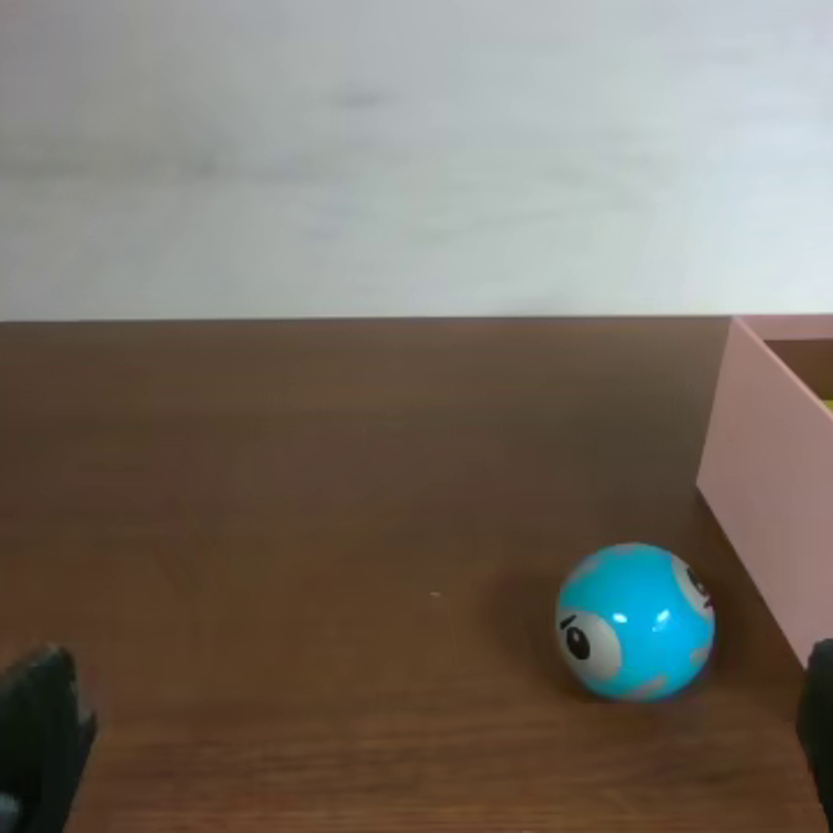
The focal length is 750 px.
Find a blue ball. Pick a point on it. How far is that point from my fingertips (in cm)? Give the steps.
Where the fingertips would meet: pixel (444, 684), depth ~ 9.5 cm
Blue ball: pixel (637, 616), depth ~ 26.5 cm
Ahead = object depth - fingertip depth = 26.5 - 9.5 = 17.0 cm
Right of the fingertips ~ 6.6 cm
Down from the fingertips ~ 3.6 cm
Total distance = sqrt(ahead**2 + right**2 + down**2) = sqrt(17.0**2 + 6.6**2 + 3.6**2) = 18.6 cm
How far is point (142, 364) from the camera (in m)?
0.544
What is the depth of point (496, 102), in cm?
54.5
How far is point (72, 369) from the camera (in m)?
0.535
